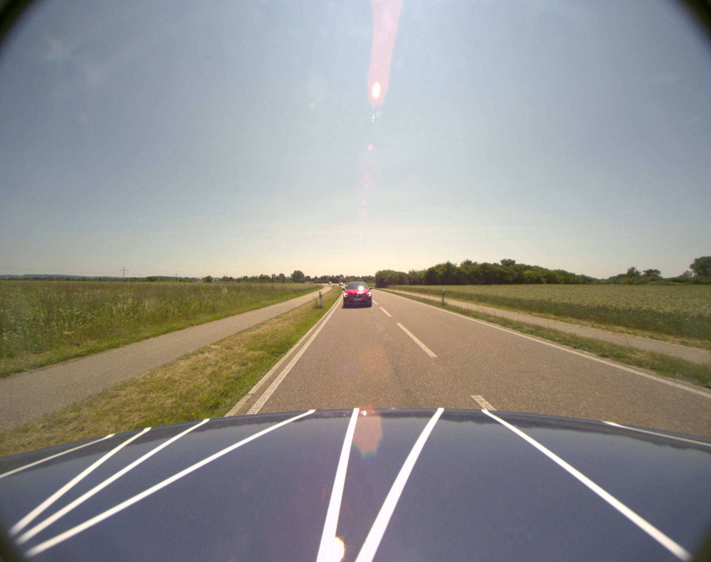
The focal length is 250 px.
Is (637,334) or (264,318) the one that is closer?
(637,334)

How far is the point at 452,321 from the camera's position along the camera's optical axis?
9.91 m

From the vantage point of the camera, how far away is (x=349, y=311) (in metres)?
14.2

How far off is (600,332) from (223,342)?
14.8 meters

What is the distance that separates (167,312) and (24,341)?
5446 millimetres

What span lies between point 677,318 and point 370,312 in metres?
11.9

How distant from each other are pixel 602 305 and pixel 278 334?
50.0ft

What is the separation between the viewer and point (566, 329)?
11.4m

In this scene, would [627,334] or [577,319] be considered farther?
[577,319]

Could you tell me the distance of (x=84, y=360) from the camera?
663 centimetres

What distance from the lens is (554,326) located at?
1206 cm

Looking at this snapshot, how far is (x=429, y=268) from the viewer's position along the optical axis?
75416mm

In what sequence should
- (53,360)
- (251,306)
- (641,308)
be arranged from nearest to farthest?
(53,360), (641,308), (251,306)

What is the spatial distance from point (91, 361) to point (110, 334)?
2349mm

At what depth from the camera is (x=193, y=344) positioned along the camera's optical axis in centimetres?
827

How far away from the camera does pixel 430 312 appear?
12.7 m

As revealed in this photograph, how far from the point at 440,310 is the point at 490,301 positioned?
10030 millimetres

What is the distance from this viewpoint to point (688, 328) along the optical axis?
29.2 ft

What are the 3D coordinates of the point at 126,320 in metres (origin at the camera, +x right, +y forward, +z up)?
(-9.75, 10.58, -1.56)

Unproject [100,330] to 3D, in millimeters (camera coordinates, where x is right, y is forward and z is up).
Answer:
(-9285, 9035, -1697)

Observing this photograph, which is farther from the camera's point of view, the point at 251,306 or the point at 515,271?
the point at 515,271

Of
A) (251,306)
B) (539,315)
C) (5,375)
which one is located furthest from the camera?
(251,306)

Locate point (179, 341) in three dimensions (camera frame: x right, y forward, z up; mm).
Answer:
(-6299, 8872, -2050)
